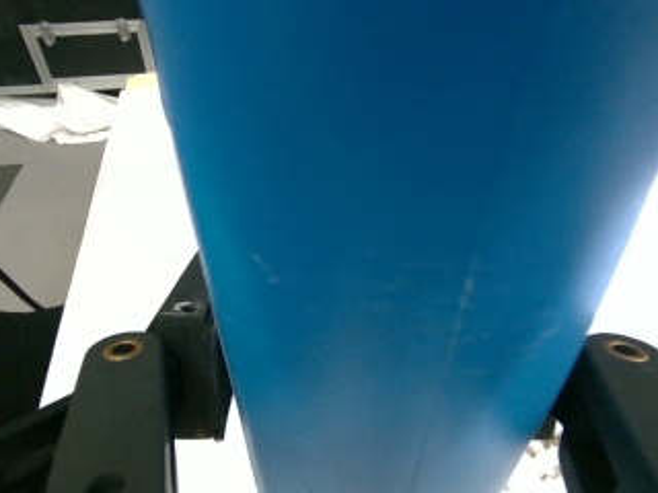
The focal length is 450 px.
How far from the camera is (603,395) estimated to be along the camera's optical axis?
6.5 centimetres

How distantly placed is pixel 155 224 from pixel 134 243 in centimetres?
2.2

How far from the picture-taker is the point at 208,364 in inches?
3.08

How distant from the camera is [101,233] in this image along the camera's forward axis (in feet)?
0.997

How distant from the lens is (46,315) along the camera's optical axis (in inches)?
16.18

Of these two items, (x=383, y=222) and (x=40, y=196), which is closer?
(x=383, y=222)

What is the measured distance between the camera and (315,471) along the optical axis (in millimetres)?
75

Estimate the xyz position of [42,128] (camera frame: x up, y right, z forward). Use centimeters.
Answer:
(45.4, -110.0, 164.4)

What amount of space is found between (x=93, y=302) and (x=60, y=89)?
5.878ft

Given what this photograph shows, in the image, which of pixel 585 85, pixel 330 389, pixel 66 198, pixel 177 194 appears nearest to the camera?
pixel 585 85

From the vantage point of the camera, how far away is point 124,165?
0.365m

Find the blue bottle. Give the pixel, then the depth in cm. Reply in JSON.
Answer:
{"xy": [424, 226], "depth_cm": 4.4}

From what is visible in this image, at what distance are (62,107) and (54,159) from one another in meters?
0.248

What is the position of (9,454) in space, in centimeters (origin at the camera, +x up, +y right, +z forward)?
(-2.9, -4.5, 6.0)

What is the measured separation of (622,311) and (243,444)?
0.225m

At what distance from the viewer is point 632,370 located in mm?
69

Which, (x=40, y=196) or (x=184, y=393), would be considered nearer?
(x=184, y=393)

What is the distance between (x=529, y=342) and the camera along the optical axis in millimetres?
56
